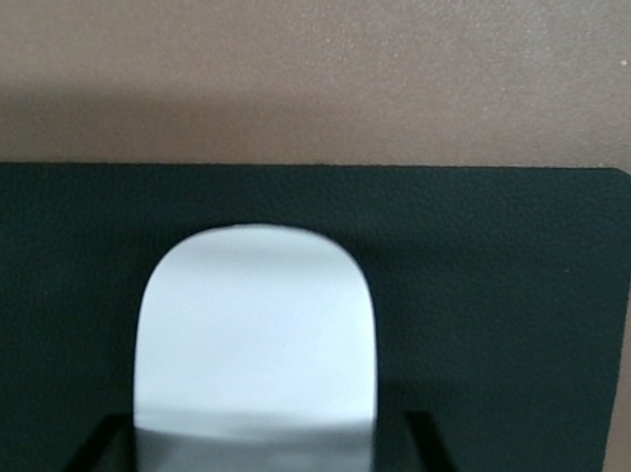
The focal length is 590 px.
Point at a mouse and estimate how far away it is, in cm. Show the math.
Pixel: (257, 376)
Edge pixels: (135, 397), (375, 397)
Size in pixels = 375 - 135 = 240 px
True size ≈ 5.8 cm
Depth = focal length · true size / size in pixels = 590 · 5.8 / 240 = 14.3 cm
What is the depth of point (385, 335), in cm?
16.2
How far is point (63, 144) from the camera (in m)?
0.143
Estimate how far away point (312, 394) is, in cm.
14.4
